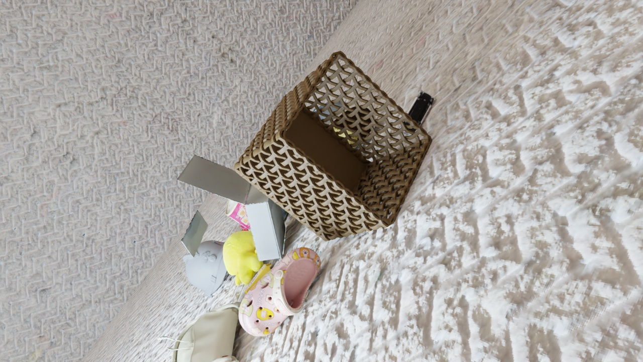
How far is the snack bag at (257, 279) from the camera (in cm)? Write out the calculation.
Opposite edges: (270, 263), (246, 293)
Real size across the view ≈ 9.4 cm
Size in pixels = √((270 − 246)² + (293 − 263)²) = 38 px
Focal length ≈ 460 px
Distance from the camera = focal length × real size / size in pixels = 460 × 9.4 / 38 = 113.8 cm
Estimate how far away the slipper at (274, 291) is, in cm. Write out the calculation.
Opposite edges: (309, 248), (249, 334)
Real size across the view ≈ 19.4 cm
Size in pixels = √((309 − 249)² + (334 − 248)²) = 105 px
Distance from the camera = focal length × real size / size in pixels = 460 × 19.4 / 105 = 85.0 cm
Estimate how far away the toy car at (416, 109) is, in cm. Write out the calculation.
Opposite edges: (428, 94), (407, 130)
Real size across the view ≈ 8.9 cm
Size in pixels = √((428 − 407)² + (130 − 94)²) = 42 px
Distance from the camera = focal length × real size / size in pixels = 460 × 8.9 / 42 = 97.5 cm
